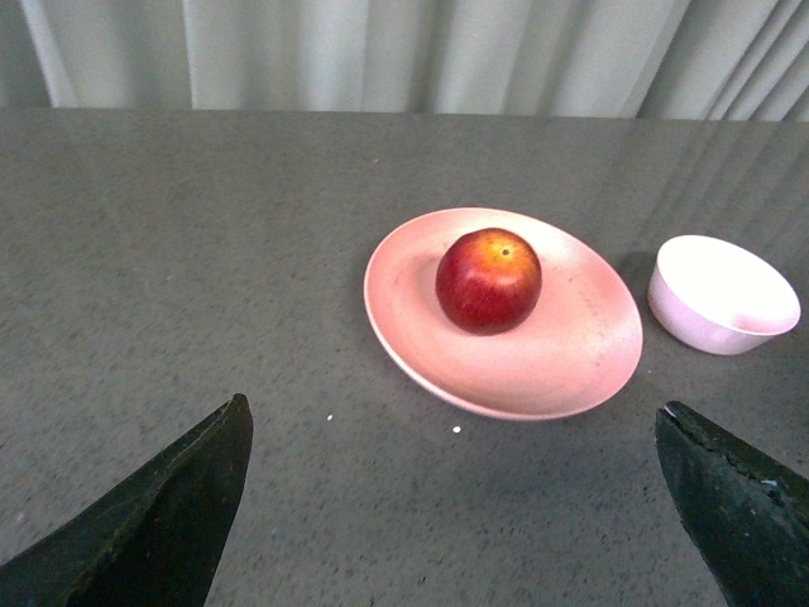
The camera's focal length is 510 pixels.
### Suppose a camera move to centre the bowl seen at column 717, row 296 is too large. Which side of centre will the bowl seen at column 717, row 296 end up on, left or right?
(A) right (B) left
B

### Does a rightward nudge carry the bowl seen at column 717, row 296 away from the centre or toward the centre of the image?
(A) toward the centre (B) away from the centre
B

